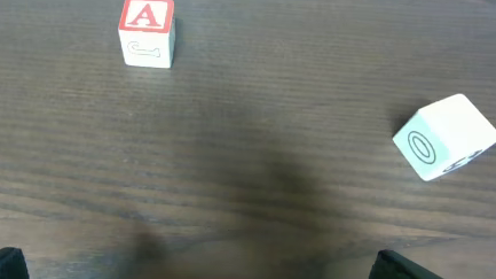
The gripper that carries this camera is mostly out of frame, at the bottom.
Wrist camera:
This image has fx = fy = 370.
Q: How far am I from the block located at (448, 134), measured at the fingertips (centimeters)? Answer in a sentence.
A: The gap between the jaw tips and the block located at (448, 134) is about 15.7 centimeters.
